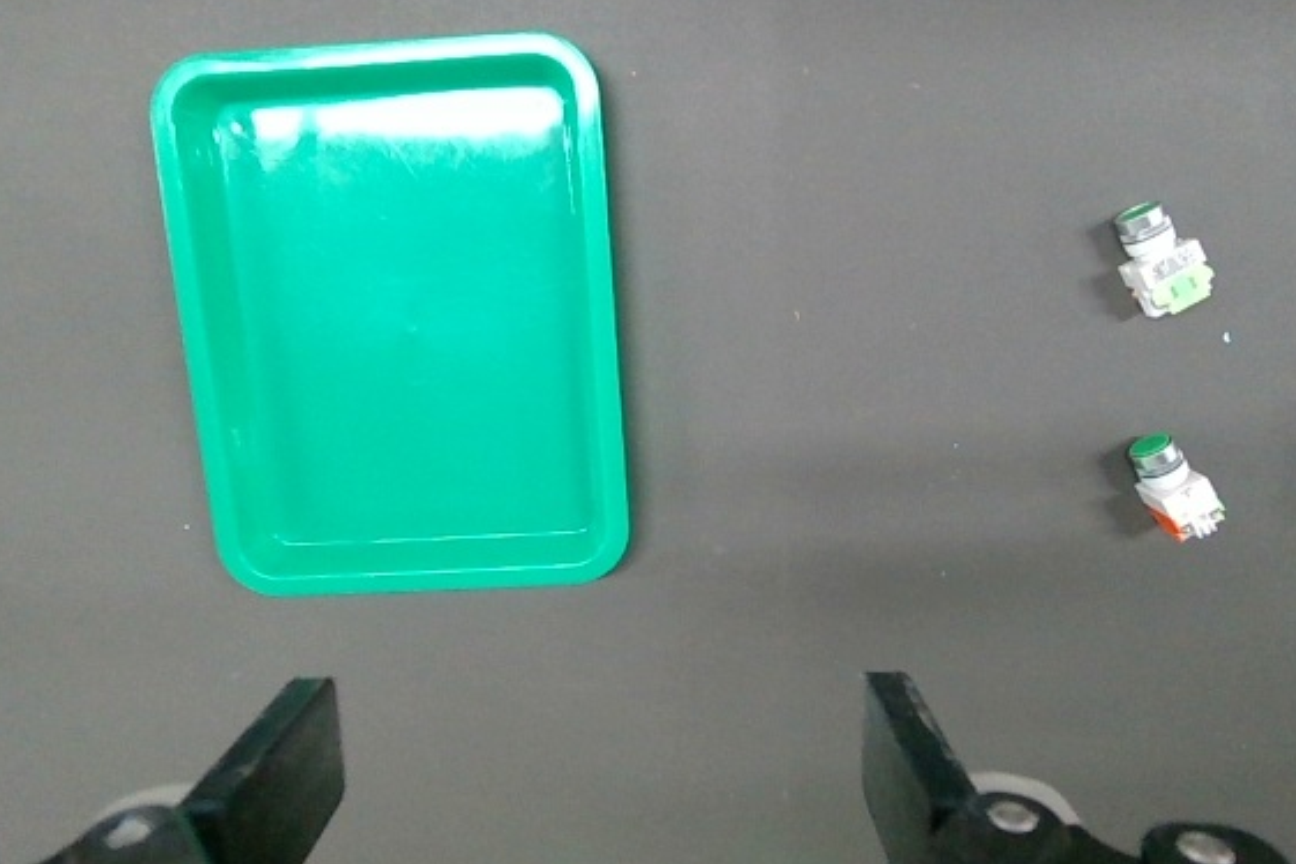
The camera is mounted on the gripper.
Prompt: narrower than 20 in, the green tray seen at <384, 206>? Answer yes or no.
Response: yes

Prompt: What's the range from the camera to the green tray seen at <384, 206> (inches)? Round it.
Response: about 22 in

